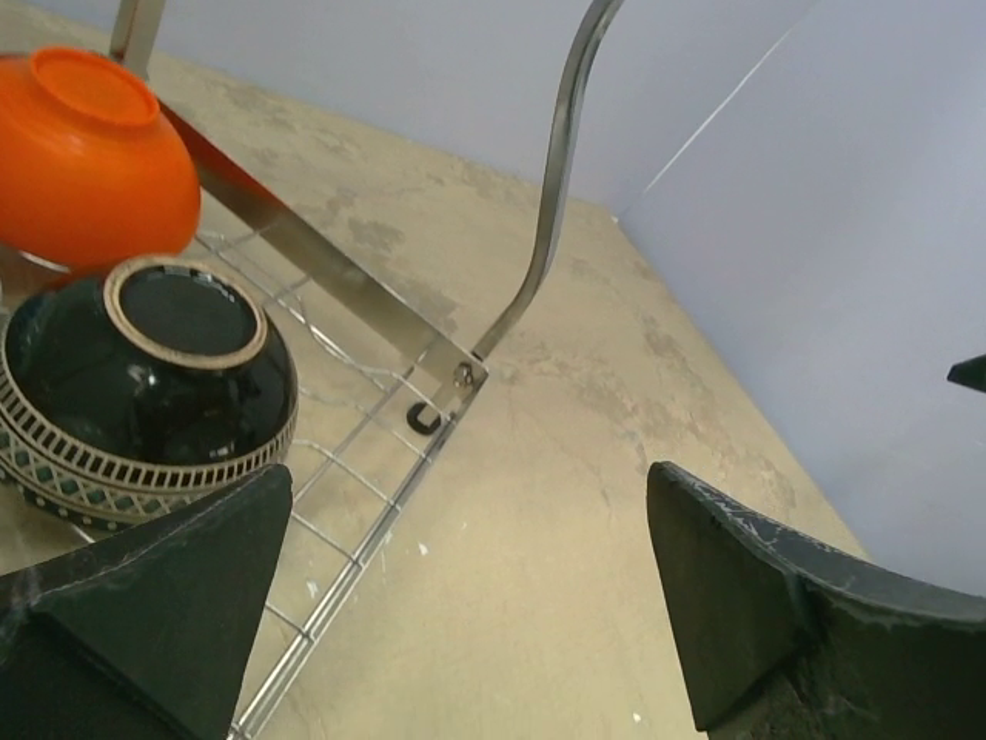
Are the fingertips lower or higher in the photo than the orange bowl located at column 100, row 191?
lower
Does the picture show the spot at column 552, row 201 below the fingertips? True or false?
false
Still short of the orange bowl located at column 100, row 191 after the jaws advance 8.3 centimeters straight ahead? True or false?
true
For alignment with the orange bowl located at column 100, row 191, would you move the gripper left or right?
left
